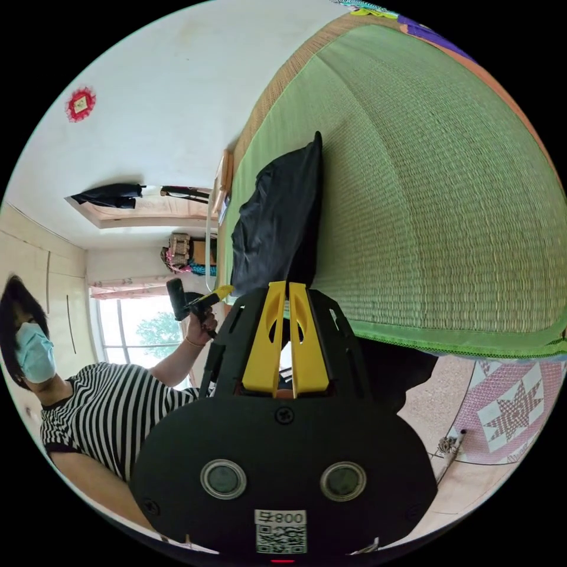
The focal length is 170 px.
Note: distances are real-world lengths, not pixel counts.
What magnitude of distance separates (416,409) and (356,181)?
1.012 m

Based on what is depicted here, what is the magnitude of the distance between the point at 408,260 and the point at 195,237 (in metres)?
3.465

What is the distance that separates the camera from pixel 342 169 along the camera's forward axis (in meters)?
0.232

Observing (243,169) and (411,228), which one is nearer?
(411,228)

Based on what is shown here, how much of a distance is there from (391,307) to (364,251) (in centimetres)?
8.3

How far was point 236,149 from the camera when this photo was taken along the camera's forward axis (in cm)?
91.6

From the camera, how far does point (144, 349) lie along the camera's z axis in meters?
3.070

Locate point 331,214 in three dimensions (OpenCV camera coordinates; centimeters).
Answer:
(7.2, -12.6, 26.5)

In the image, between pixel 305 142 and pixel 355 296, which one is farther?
pixel 305 142

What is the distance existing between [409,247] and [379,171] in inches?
4.62

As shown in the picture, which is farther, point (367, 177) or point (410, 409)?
point (410, 409)

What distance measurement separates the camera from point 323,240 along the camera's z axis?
0.925 feet

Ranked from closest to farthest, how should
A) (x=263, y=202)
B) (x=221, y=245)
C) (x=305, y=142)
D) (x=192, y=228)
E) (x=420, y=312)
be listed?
(x=420, y=312), (x=305, y=142), (x=263, y=202), (x=221, y=245), (x=192, y=228)

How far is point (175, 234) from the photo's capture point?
247.5 centimetres

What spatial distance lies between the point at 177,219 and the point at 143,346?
3.209m

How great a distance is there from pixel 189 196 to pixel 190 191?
0.201ft

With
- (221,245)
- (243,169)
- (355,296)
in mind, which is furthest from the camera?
(221,245)

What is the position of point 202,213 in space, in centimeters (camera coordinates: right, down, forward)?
(-133.4, -114.9, 222.0)

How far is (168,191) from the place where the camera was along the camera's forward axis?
4.324ft

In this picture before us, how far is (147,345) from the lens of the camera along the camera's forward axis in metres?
3.095

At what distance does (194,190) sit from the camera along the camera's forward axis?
4.760 feet

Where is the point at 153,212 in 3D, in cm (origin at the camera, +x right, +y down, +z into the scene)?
(-201.5, -111.9, 184.0)
